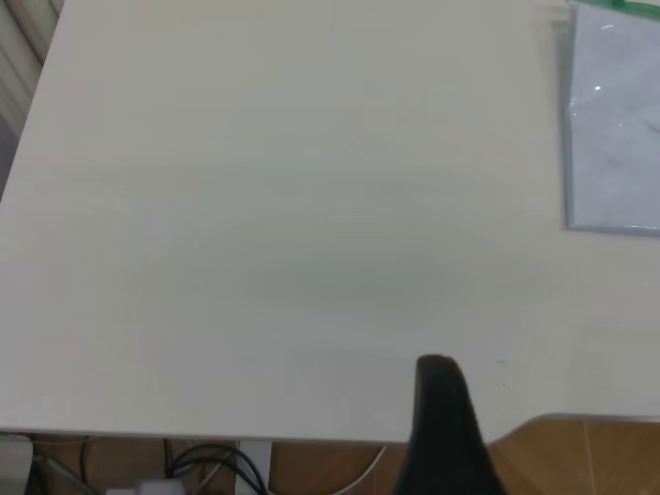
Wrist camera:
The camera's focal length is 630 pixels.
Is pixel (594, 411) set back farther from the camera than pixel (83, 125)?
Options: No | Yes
No
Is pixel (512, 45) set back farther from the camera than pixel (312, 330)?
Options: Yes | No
Yes
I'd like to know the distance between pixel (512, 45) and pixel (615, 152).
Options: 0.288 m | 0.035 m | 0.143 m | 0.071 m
0.143 m
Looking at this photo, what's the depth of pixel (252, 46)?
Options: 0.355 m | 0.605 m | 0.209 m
0.605 m
